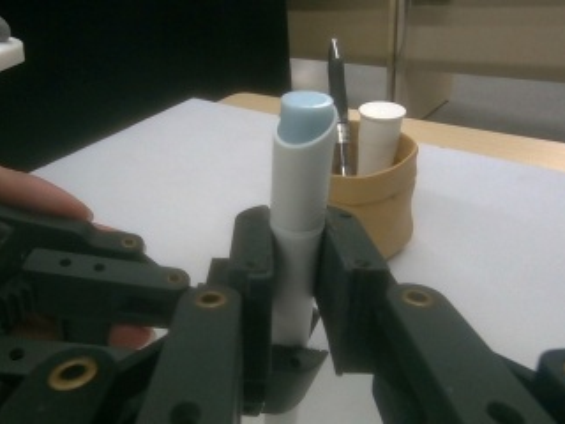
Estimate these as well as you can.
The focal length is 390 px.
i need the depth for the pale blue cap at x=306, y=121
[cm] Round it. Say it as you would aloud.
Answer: seven centimetres
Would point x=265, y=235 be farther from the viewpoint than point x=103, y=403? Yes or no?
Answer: yes
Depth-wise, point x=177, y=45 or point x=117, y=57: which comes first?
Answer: point x=117, y=57
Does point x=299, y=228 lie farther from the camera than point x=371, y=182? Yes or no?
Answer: no
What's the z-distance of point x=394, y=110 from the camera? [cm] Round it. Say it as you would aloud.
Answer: twenty-three centimetres
